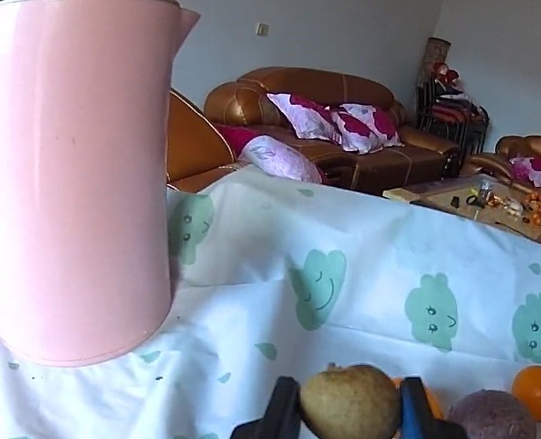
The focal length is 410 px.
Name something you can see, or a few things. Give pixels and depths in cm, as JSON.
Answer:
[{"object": "cloud-print tablecloth", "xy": [240, 298], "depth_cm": 26.3}, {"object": "pink kettle", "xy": [66, 178], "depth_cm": 19.3}]

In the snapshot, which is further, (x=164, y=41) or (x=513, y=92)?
(x=513, y=92)

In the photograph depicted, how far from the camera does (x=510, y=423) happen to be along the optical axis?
5.95 inches

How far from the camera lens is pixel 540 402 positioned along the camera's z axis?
19.6cm

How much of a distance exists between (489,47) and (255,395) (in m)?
4.776

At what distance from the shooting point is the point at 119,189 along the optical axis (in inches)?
8.51

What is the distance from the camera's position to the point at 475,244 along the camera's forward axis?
0.316 metres

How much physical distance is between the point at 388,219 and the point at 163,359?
205 millimetres

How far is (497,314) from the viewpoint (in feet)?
0.932

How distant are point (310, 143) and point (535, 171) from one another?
2.179 meters

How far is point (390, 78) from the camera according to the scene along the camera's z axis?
12.935 ft

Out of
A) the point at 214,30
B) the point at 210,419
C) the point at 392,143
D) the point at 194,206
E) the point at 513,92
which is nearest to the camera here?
the point at 210,419

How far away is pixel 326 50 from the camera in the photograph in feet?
10.500

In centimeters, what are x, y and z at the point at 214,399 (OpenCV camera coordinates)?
(-3.2, 9.1, 19.6)

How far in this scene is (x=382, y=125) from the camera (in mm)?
3060

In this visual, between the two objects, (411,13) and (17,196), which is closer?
(17,196)

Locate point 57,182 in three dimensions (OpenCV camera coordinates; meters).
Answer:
(-0.111, -0.023, 0.191)

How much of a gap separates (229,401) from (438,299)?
0.188m
